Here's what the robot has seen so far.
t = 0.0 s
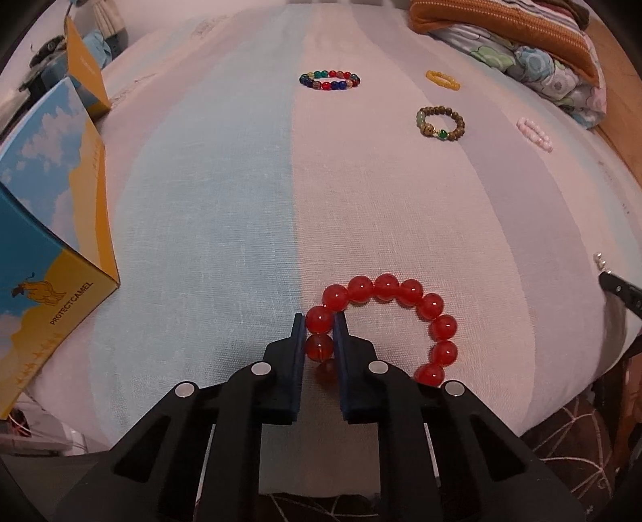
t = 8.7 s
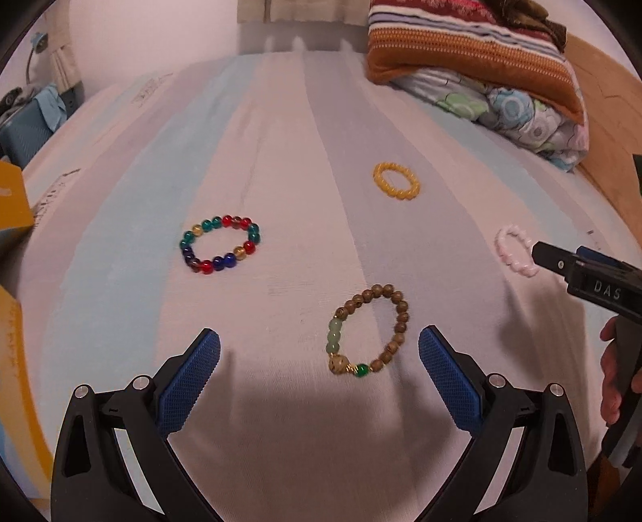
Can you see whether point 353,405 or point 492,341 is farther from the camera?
Farther: point 492,341
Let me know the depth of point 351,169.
Maybe 27.9 cm.
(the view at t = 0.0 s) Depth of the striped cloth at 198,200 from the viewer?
Looks like 15.1 cm.
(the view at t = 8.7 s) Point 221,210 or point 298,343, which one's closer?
Pretty sure it's point 298,343.
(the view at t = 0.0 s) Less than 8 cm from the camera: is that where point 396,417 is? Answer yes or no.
yes
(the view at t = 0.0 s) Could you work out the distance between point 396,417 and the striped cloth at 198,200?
Best guess: 16.4 cm.
